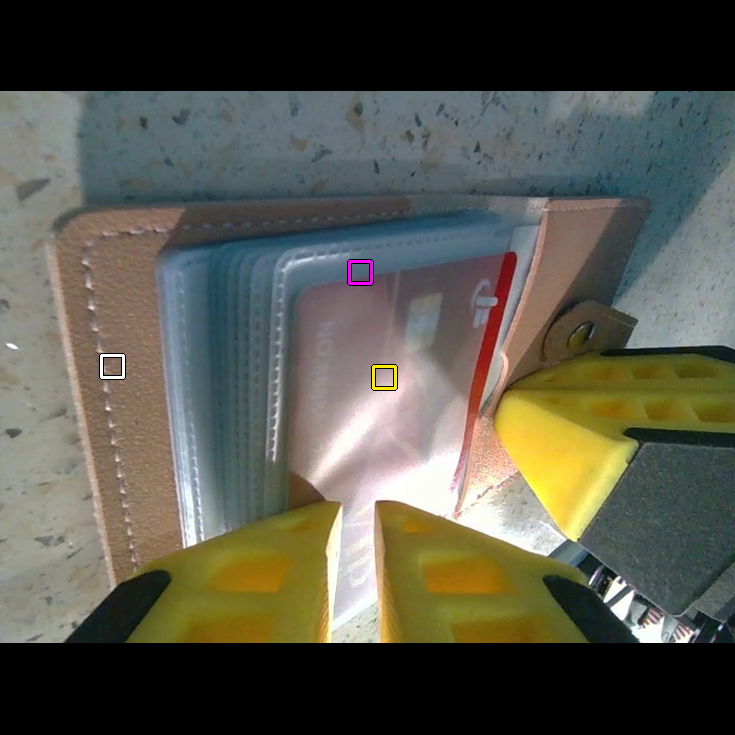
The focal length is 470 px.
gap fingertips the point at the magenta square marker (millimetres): 52
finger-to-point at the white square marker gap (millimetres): 55
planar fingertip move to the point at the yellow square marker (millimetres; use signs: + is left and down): (-5, -31)
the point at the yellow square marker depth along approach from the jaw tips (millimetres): 5
